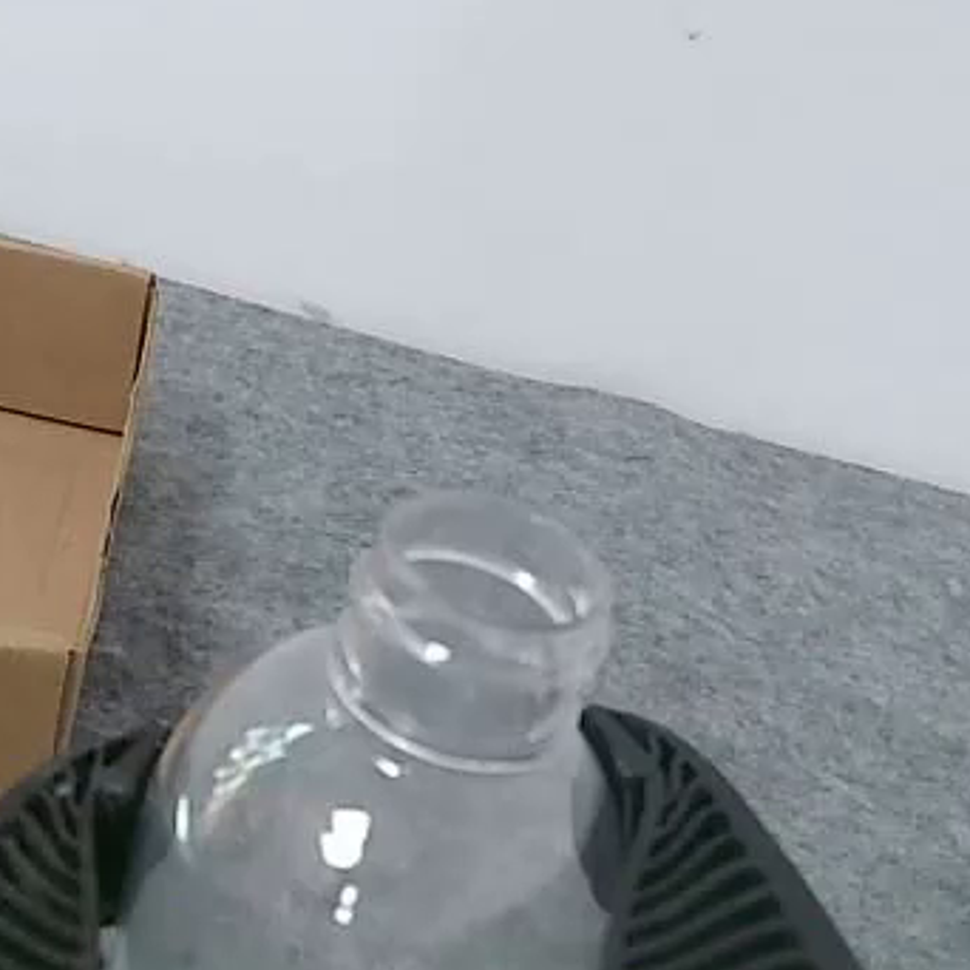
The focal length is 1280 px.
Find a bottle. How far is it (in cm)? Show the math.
Location: (358, 951)
Opposite edges: (144, 825), (589, 833)
Apparent size = sqrt((589 - 144)^2 + (833 - 825)^2) = 445 px
Physical size: about 4.0 cm
Distance from the camera = focal length * physical size / apparent size = 1280 * 4.0 / 445 = 11.5 cm
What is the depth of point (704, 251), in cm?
52.0
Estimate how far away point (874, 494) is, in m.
0.535
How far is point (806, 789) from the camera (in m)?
0.381
